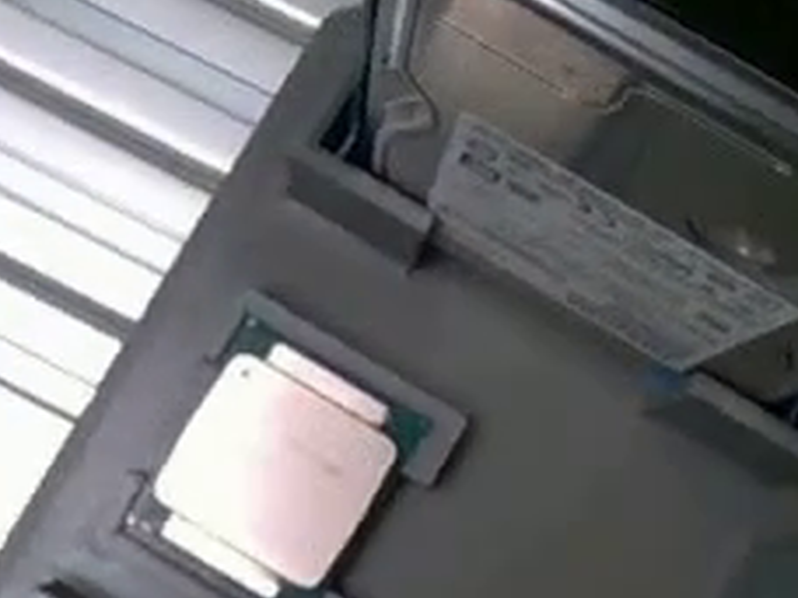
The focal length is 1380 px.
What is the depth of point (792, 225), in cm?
18.3
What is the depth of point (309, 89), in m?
0.31
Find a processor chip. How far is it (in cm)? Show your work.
Pixel: (274, 466)
Edges: (196, 410), (365, 516)
Size in the image = √((365 − 196)² + (516 − 410)²) = 199 px
Real size ≈ 4.3 cm
Distance = focal length × real size / size in the image = 1380 × 4.3 / 199 = 29.8 cm
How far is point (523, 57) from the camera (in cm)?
18.3
